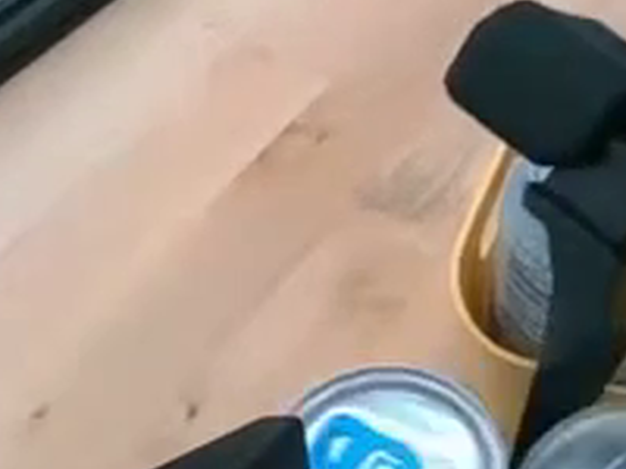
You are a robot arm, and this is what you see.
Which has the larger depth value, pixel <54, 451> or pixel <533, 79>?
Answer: Pixel <54, 451>.
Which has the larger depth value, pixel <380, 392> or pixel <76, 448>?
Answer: Pixel <76, 448>.
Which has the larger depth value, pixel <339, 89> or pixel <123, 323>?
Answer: Pixel <339, 89>.
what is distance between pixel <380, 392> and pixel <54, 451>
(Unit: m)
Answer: 0.189 m.
